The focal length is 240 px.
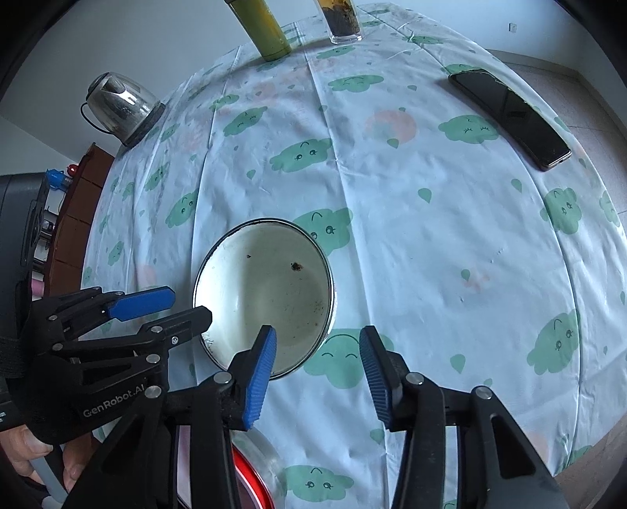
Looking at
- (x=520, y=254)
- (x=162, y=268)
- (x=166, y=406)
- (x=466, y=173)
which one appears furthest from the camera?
(x=162, y=268)

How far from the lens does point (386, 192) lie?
0.600 ft

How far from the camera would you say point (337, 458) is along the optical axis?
14.3 centimetres

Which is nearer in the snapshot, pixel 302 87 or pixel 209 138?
pixel 302 87

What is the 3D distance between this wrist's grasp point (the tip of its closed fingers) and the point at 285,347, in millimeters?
61

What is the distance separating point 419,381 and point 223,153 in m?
0.31

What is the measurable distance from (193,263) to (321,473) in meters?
0.24

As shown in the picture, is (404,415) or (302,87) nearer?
(404,415)

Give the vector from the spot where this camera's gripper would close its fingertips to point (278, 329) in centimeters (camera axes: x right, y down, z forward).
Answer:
(-3.0, 1.1, 5.6)

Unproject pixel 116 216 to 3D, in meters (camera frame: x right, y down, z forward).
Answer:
(-0.406, -0.108, 0.357)

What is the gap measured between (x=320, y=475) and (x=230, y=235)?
0.664 feet

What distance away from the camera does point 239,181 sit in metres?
0.24

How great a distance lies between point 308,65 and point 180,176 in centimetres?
26.2

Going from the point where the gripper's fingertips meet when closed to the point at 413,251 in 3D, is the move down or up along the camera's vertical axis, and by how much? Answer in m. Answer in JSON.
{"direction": "up", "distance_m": 0.049}

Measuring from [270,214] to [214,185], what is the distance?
0.330 ft

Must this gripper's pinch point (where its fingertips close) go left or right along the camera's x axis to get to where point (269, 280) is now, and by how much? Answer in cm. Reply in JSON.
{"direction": "left", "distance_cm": 4.0}

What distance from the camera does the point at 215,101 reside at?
332 mm

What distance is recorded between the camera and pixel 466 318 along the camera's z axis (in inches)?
5.56

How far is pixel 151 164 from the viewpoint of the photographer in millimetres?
351

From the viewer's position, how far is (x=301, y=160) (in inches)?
8.70

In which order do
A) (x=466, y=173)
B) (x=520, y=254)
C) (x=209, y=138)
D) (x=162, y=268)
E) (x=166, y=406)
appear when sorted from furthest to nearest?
(x=209, y=138) → (x=162, y=268) → (x=466, y=173) → (x=520, y=254) → (x=166, y=406)

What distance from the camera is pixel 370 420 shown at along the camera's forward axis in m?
0.14

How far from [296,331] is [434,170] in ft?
0.57

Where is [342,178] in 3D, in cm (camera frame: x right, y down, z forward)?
(2.3, -7.9, 19.9)

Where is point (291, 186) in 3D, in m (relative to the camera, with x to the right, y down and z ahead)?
(-0.023, -0.078, 0.215)

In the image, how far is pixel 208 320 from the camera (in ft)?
0.49

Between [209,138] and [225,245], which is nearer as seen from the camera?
[225,245]
